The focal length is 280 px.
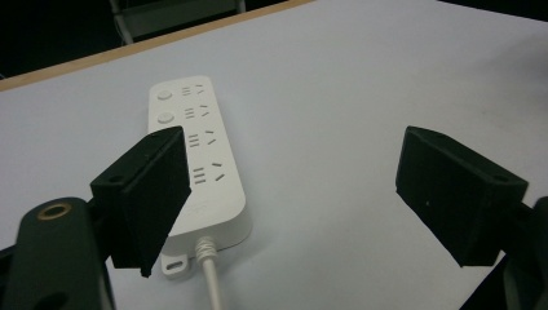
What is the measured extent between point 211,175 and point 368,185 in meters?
0.130

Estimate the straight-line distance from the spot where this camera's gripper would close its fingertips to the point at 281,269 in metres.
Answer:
0.108

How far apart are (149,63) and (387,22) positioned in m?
0.415

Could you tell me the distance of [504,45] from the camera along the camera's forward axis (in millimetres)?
408

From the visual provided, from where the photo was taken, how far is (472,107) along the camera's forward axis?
305mm

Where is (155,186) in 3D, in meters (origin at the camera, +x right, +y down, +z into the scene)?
(-0.035, 0.009, 0.082)

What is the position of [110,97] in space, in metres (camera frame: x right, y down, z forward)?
(-0.216, -0.076, 0.369)

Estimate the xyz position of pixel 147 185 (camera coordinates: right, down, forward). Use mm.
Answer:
(-35, 8, 78)

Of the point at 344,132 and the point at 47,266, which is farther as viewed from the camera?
the point at 344,132

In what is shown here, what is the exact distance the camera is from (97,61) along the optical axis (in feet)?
1.541

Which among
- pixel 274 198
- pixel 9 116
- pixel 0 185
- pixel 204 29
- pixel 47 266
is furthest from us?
pixel 204 29

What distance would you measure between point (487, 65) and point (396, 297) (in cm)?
35.5

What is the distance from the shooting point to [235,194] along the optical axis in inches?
7.88

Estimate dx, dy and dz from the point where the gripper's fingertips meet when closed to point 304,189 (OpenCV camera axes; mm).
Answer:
(16, 27, 126)

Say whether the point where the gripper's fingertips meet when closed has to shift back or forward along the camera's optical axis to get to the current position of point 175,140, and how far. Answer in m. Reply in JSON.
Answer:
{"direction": "back", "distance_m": 0.017}

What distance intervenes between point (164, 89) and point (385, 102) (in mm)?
248

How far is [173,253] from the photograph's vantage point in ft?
0.609

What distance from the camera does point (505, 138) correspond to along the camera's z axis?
0.875ft

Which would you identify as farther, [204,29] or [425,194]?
[204,29]

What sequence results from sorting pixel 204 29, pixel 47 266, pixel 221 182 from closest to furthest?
pixel 47 266, pixel 221 182, pixel 204 29

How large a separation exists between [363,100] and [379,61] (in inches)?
4.11

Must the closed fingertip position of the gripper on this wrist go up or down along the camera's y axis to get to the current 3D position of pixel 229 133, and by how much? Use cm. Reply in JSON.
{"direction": "up", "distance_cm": 2.5}

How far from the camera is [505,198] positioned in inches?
2.70

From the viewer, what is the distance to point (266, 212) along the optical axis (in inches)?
8.78

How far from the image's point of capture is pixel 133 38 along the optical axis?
5.692ft

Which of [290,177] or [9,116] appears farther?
[9,116]

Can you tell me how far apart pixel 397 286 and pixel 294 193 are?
3.91 inches
